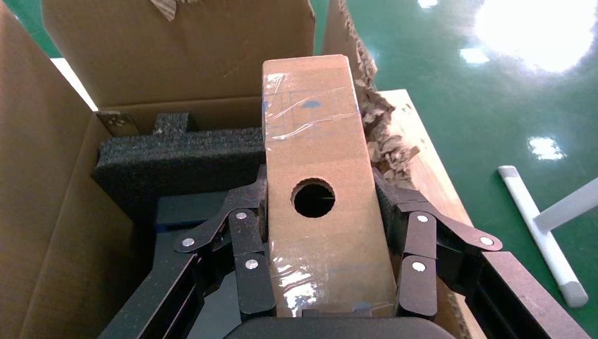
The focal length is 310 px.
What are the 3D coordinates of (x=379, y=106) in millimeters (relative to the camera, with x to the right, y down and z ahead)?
(58, -49, 228)

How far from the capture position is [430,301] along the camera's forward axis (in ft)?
0.252

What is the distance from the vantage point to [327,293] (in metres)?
0.117

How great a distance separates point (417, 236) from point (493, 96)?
443 mm

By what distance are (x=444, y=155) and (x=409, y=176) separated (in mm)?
248

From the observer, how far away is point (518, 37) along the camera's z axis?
50.6cm

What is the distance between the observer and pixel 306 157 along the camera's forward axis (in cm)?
14.6

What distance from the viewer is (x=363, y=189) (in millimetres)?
138

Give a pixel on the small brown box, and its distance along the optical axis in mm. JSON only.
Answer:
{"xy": [310, 113], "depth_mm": 157}

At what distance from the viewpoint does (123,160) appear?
35.0 cm

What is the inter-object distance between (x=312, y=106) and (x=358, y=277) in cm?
8.6

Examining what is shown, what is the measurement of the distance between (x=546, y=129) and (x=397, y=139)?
352mm

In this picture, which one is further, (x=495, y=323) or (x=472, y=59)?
(x=472, y=59)

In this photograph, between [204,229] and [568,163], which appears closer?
[204,229]

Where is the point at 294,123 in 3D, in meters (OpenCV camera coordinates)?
(-0.003, -0.025, 0.155)

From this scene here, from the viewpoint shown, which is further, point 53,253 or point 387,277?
point 53,253

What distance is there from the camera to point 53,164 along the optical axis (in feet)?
0.972

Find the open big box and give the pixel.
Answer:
(49, 176)

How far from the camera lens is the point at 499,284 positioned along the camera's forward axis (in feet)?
0.280

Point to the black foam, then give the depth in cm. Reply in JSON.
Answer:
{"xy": [176, 155], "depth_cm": 35.8}
